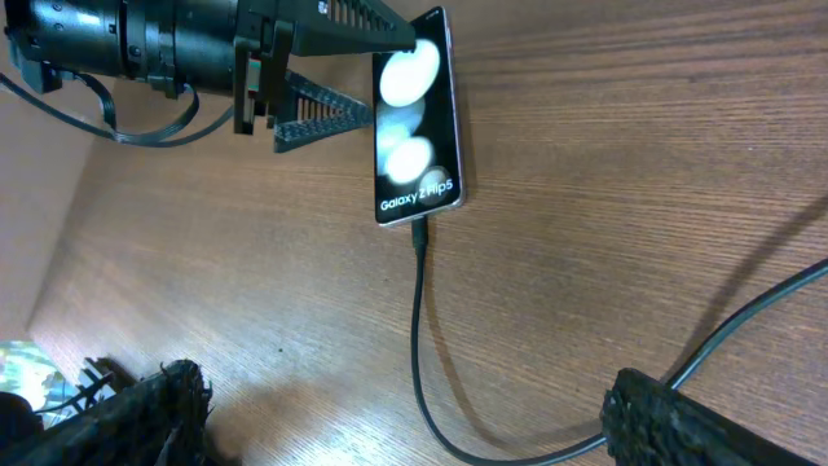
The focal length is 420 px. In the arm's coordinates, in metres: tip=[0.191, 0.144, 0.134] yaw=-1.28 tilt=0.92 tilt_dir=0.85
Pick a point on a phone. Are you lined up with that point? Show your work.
Phone: at (418, 157)
Going straight down, the gripper lands at: (577, 377)
Error right in the picture ~ -0.091 m
Error up in the picture ~ 0.145 m
Picture right, in the arm's axes = (cos(yaw), sin(yaw)) = (cos(-1.28), sin(-1.28)) = (0.287, -0.958)
Picture up, in the arm's axes = (-sin(yaw), cos(yaw)) = (0.958, 0.287)
Move = error right * picture right + error up * picture up = -0.091 * (0.287, -0.958) + 0.145 * (0.958, 0.287) = (0.113, 0.129) m
Goal = tip + move = (0.191, 0.144) + (0.113, 0.129) = (0.304, 0.273) m
Length of the move = sqrt(0.113**2 + 0.129**2) = 0.171 m
Lined up (within 0.02 m)? 0.171 >= 0.02, so no
